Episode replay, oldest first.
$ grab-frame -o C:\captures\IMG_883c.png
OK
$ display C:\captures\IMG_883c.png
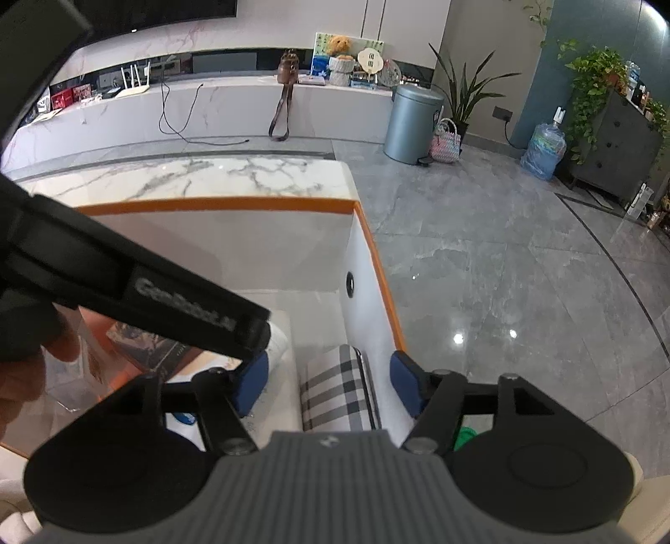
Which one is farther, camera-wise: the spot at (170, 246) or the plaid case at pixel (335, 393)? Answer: the spot at (170, 246)
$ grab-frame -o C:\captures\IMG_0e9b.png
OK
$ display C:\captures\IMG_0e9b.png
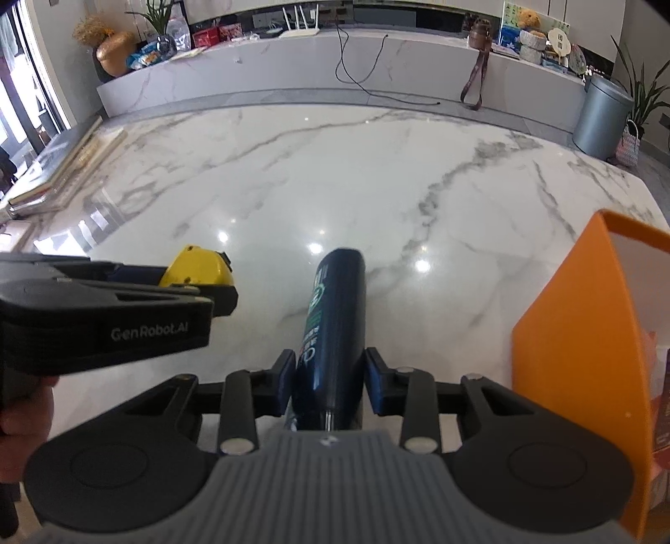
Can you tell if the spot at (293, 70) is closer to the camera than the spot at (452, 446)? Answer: no
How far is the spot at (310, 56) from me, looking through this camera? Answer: about 124 cm
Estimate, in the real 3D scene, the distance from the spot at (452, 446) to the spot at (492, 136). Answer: about 36 cm
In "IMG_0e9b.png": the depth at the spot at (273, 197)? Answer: about 28 cm
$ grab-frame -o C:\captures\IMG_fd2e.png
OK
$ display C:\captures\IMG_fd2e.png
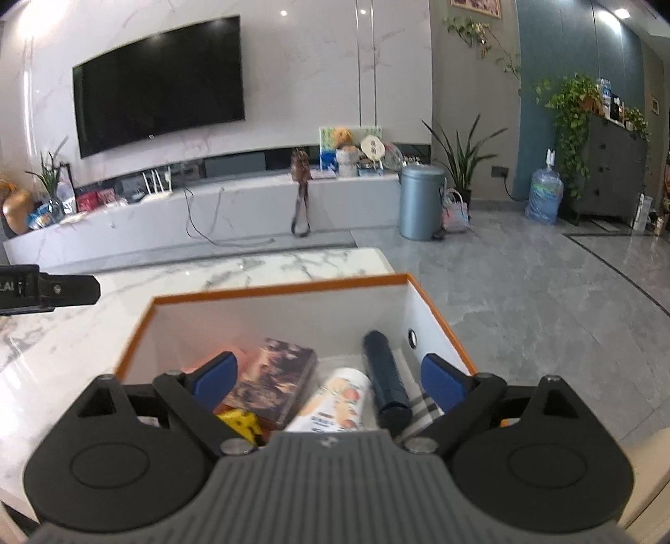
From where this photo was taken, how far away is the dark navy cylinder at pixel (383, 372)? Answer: about 29 cm
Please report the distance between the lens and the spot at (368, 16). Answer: about 138 cm
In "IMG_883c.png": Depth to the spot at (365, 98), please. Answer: about 142 cm
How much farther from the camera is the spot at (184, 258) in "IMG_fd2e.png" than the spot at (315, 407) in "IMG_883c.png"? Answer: 137 cm
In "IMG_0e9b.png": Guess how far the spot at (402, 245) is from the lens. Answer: about 24 cm
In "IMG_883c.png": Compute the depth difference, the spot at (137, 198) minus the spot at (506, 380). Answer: about 32 cm
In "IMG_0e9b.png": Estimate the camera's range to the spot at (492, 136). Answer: about 34 cm
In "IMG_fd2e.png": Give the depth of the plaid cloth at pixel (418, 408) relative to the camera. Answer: about 26 cm
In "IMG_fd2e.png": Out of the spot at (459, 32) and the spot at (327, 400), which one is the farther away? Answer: the spot at (459, 32)
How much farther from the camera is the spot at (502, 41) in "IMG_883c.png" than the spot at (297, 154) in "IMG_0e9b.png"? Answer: 98 cm
